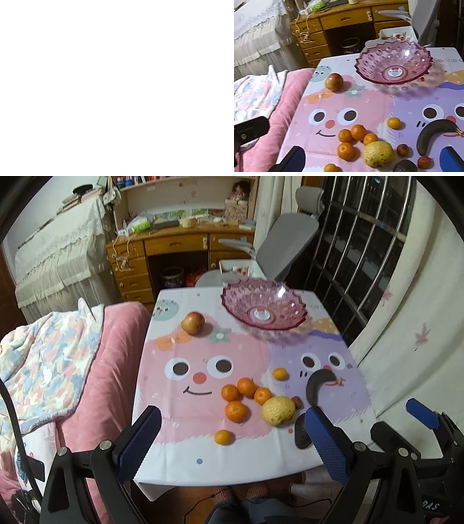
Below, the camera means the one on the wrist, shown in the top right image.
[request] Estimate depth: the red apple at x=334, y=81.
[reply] 564 millimetres
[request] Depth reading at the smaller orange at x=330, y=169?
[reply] 370 millimetres
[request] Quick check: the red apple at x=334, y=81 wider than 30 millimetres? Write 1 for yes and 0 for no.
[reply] 1
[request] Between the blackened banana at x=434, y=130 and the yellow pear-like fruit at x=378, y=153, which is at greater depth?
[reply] The blackened banana
